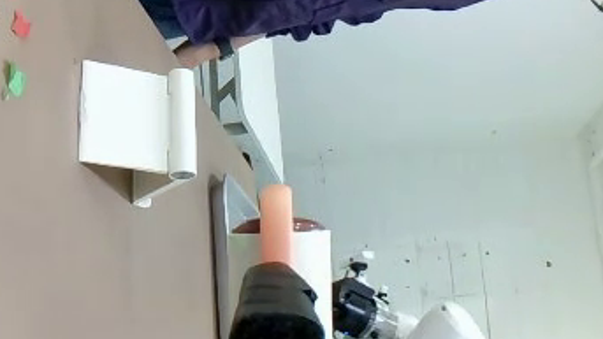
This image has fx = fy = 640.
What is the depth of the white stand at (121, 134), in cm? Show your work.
Real size ≈ 10.9 cm
Edges: (79, 134), (196, 134)
Size in the image = 196 - 79 = 117 px
Depth = focal length · real size / size in the image = 640 · 10.9 / 117 = 59.6 cm
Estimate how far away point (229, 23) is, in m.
0.952
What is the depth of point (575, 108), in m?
3.541
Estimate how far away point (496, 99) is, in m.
3.597
